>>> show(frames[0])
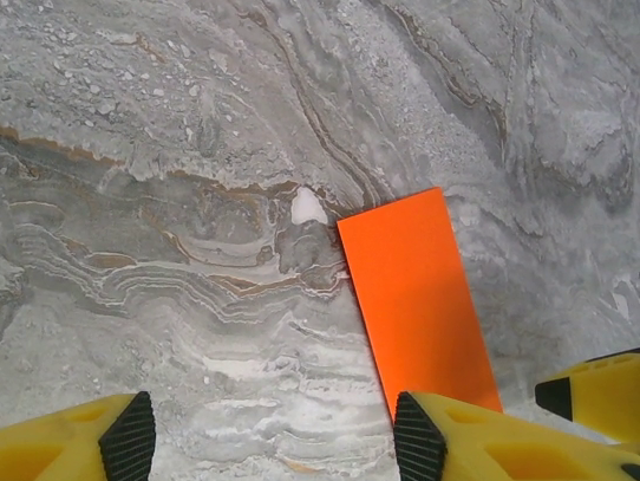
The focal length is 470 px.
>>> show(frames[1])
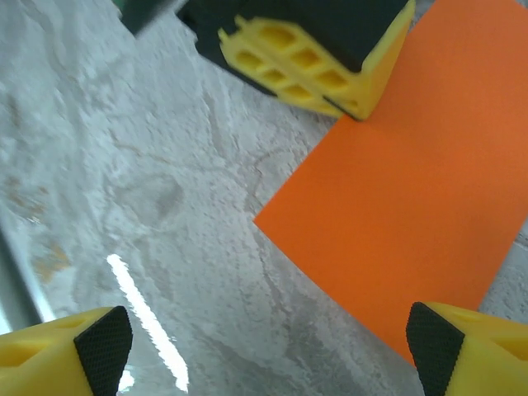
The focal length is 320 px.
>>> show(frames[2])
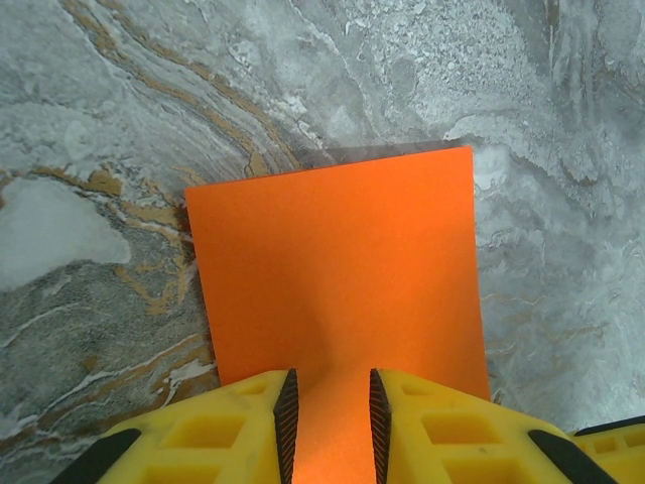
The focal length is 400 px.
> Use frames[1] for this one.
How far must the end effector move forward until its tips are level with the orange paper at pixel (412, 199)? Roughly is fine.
6 cm
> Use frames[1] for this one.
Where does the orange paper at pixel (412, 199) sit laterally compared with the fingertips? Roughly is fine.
7 cm to the right
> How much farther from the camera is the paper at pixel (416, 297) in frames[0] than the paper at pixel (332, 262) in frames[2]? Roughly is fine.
15 cm
